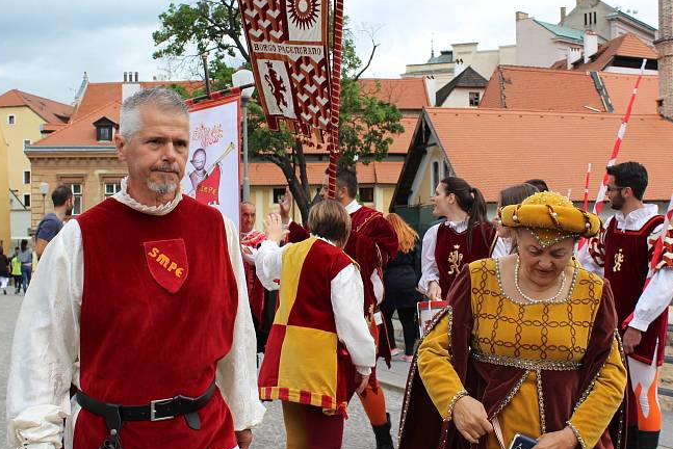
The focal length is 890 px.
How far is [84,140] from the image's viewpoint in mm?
54303

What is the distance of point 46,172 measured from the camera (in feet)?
178

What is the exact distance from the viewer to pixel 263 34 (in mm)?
6897

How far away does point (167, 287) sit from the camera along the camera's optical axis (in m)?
2.77

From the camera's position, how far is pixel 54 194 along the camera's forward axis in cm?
1004

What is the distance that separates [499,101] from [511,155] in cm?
1742

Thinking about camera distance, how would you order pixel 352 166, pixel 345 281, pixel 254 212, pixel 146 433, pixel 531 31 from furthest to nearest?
pixel 531 31
pixel 352 166
pixel 254 212
pixel 345 281
pixel 146 433

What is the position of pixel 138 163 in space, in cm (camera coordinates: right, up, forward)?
(-63, 20, 286)

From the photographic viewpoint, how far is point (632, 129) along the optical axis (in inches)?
1312

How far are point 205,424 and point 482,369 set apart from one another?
1.09 m

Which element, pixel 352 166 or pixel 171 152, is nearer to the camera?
pixel 171 152

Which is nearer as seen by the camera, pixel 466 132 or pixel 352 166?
pixel 466 132

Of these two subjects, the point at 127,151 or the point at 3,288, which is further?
the point at 3,288

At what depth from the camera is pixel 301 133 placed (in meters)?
7.06

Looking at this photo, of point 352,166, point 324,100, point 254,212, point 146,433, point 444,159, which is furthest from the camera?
point 352,166

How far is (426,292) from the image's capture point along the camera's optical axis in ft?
24.9

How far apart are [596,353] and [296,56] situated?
13.5 ft

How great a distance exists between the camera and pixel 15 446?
2.58 metres

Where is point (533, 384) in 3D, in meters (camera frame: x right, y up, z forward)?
(0.71, -0.58, 3.24)

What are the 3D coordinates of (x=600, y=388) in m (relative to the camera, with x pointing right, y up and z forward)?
(0.95, -0.59, 3.22)

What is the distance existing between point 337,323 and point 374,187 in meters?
46.8

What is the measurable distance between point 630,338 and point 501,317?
2.64 m

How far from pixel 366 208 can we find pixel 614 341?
12.3 ft
